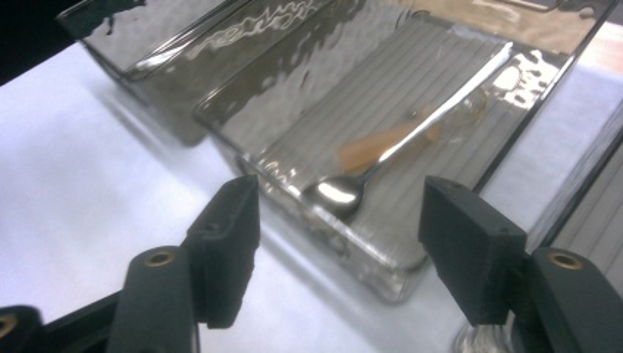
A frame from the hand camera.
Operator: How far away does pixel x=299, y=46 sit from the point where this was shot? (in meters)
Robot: It's about 0.227 m away.
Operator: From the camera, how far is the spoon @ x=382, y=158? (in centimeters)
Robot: Roughly 23.9 cm from the viewpoint.
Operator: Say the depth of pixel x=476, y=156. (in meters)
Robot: Pixel x=476, y=156 sits about 0.227 m away.
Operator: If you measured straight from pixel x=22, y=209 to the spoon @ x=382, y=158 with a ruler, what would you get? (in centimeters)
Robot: 30.0 cm
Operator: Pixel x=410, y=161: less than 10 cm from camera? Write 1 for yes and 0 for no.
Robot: 0
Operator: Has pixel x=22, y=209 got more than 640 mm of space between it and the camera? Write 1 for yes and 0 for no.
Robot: 0
